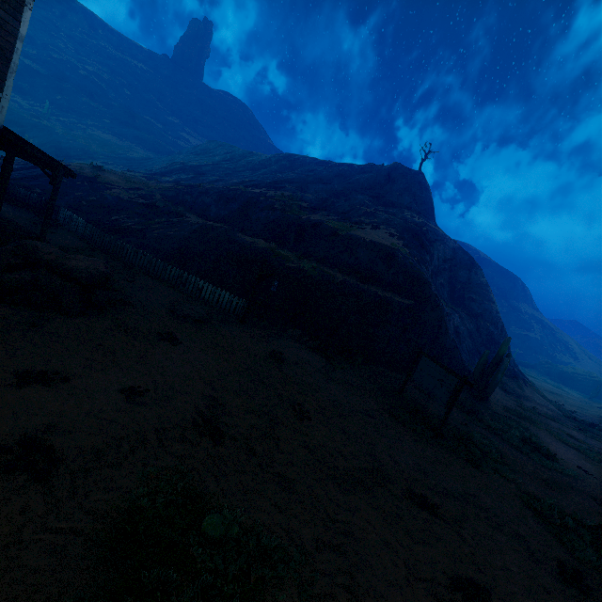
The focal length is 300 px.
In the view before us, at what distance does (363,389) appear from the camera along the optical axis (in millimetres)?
11938

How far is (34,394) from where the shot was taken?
504cm

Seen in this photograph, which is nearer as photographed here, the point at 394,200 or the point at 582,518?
the point at 582,518

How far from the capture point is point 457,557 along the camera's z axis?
5.30 m

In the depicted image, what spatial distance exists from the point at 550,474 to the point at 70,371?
15349 mm

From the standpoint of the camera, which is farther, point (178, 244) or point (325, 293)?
point (178, 244)

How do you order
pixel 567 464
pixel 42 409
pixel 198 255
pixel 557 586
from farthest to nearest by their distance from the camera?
pixel 198 255
pixel 567 464
pixel 557 586
pixel 42 409

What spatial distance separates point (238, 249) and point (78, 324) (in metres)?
10.8

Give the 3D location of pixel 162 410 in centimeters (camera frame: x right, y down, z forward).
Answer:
(-273, 215, 592)

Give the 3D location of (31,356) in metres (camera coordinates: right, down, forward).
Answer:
(-5.33, 1.11, 5.95)

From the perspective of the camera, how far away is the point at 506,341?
17.6m

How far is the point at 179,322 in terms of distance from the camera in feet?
36.3

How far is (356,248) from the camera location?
20188 millimetres

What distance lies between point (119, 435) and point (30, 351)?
9.88 ft

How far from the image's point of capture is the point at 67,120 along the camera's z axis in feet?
250

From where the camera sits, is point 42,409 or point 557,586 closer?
point 42,409

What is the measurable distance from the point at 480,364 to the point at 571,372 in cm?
7444

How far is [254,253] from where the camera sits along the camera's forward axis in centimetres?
1767

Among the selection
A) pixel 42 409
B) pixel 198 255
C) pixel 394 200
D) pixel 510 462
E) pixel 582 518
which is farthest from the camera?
pixel 394 200

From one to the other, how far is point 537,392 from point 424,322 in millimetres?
20744

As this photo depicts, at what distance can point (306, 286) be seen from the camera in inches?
639

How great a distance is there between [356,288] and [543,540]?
12165 millimetres

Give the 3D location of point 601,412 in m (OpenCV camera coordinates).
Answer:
(35.13, 13.03, 35.19)
